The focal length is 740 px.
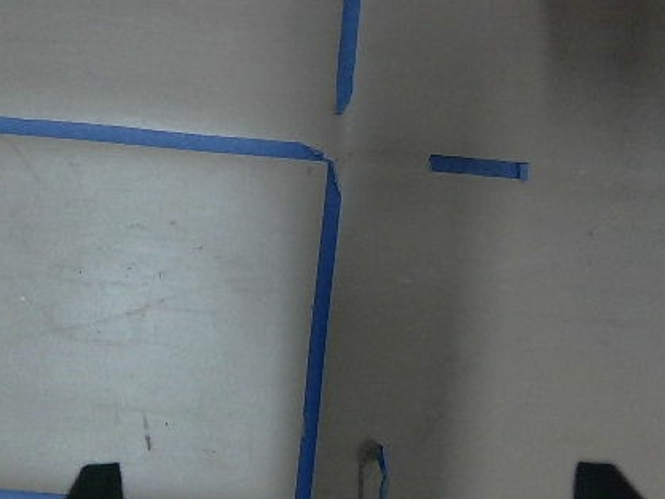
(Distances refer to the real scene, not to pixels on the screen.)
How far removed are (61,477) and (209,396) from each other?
11.1 centimetres

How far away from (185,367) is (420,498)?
0.174 m

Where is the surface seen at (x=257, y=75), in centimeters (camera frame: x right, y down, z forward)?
(-4.4, -10.3, 43.2)

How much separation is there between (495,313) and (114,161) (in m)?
0.252

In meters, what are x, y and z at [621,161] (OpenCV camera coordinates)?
(0.174, -0.053, 0.454)

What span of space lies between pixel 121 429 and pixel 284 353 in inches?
4.55

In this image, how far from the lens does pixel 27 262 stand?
448 millimetres

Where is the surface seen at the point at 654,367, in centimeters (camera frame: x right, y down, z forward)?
(20.3, 7.4, 48.2)

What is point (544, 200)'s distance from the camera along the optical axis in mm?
457

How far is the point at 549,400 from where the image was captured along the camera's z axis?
19.01 inches

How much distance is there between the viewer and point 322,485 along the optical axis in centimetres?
48.7

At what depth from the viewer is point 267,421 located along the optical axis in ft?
1.563

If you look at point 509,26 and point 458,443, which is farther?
point 458,443

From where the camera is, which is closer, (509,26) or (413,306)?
(509,26)

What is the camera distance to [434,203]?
454mm

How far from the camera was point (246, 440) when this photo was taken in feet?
1.570

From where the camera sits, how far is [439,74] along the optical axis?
43.8cm

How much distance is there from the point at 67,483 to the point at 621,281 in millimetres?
373

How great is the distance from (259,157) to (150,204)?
2.85 inches

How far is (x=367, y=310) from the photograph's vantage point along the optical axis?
1.526 ft

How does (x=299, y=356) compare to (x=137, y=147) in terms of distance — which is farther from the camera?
(x=299, y=356)
